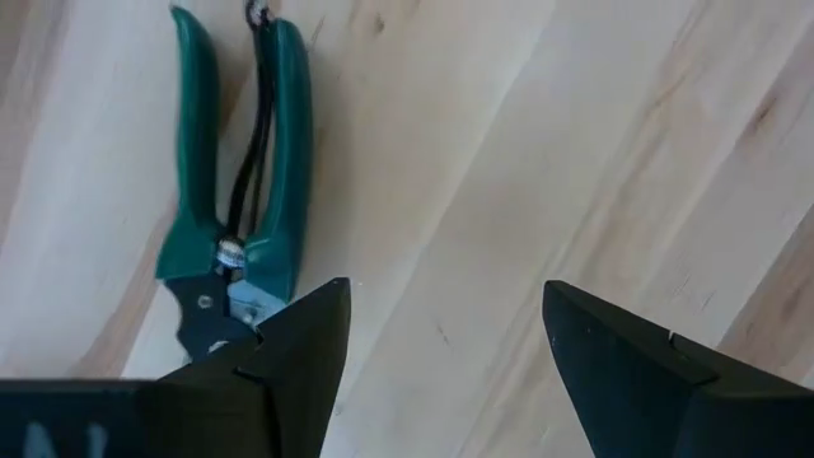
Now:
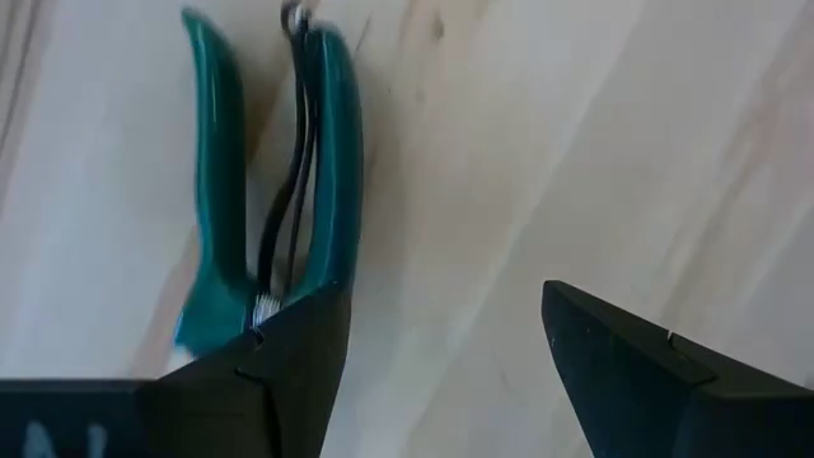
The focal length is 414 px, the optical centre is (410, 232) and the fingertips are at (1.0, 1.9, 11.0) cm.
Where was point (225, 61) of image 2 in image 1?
[204, 47]
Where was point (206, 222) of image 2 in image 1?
[184, 182]
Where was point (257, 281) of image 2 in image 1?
[225, 227]
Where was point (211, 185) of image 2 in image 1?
[189, 152]
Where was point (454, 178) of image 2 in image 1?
[392, 150]
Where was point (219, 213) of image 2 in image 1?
[194, 176]
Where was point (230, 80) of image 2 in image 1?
[208, 63]
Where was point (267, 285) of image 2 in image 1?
[235, 233]
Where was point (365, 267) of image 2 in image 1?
[316, 221]
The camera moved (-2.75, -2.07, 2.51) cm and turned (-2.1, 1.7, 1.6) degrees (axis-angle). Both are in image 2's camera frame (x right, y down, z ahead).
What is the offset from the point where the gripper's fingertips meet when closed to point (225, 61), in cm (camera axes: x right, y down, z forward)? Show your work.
Match in image 1: (204, 47)
Lens distortion: small
Corrected for the turn = (204, 47) rotated by (2.1, -1.7, -1.6) degrees = (179, 32)
Parallax in x = 179 - 225 = -46 px
Pixels from centre = 179 - 410 = -231 px
Depth = (focal length * move right - pixels from centre * move ahead) / parallax = (414 * (-2.75) - (-231) * 2.51) / (-46) = (-1138.5 - (-579.81)) / (-46) = -558.69 / (-46) = 12.1 cm
Right of the camera = (x - centre x) * depth / focal length = (225 - 410) * 12.1 / 414 = -5.4 cm
Down from the camera = (y - centre y) * depth / focal length = (61 - 232) * 12.1 / 414 = -5.0 cm
From the fingertips = (right, down, depth) - fingertips = (-5.4, -5.0, 12.1) - (1.0, 1.9, 11.0) = (-6.4, -6.9, 1.1) cm
Between the fingers? no
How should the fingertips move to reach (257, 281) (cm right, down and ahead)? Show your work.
Match in image 1: (225, 227)
Lens distortion: small
Corrected for the turn = (225, 227) rotated by (2.1, -1.7, -1.6) degrees = (210, 217)
Parallax in y = 217 - 281 = -64 px
Pixels from centre = 217 - 232 = -15 px
Depth = (focal length * move down - pixels from centre * move ahead) / parallax = (414 * (-2.07) - (-15) * 2.51) / (-64) = (-856.98 - (-37.65)) / (-64) = -819.33 / (-64) = 12.8 cm
Right of the camera = (x - centre x) * depth / focal length = (257 - 410) * 12.8 / 414 = -4.7 cm
Down from the camera = (y - centre y) * depth / focal length = (281 - 232) * 12.8 / 414 = 1.5 cm
From the fingertips = (right, down, depth) - fingertips = (-4.7, 1.5, 12.8) - (1.0, 1.9, 11.0) = (-5.7, -0.4, 1.8) cm
Between the fingers? no
